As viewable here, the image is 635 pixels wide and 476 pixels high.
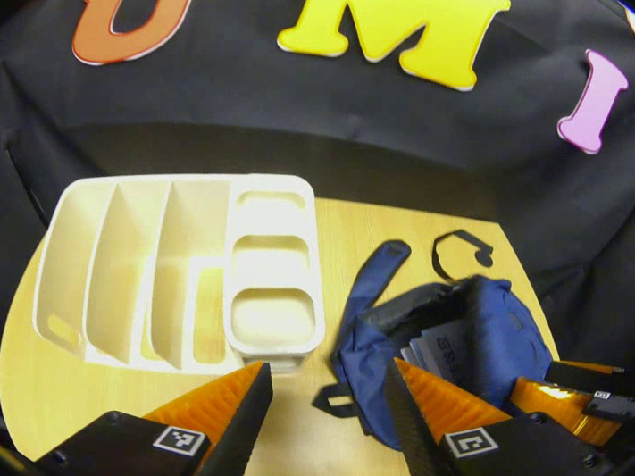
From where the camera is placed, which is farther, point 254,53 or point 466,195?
point 466,195

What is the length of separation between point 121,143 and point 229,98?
0.250m

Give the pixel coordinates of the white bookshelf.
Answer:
(161, 270)

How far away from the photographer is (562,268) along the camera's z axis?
0.470 metres

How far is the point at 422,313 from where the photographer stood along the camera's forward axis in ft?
1.196

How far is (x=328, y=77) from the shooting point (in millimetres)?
366

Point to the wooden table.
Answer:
[62,391]

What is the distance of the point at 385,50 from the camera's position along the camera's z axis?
0.322m

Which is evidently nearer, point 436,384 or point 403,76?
point 436,384

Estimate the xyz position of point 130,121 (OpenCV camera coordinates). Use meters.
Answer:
(-0.346, -0.245, 0.396)

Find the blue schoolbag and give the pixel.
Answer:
[480,336]

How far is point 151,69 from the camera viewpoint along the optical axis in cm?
32.1

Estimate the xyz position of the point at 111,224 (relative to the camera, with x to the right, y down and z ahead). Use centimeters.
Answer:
(-24.6, -2.1, 27.2)

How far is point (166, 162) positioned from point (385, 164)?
0.422m

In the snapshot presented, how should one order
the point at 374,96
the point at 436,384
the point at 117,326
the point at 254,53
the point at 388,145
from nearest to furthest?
the point at 436,384
the point at 117,326
the point at 254,53
the point at 374,96
the point at 388,145

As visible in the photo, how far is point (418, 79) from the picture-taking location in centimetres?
36.0

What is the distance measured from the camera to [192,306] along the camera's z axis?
36.2cm

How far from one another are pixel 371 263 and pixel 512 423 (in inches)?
17.04

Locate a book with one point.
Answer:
(442, 346)

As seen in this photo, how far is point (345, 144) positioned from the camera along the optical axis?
46.5cm

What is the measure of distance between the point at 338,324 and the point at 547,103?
0.599 m
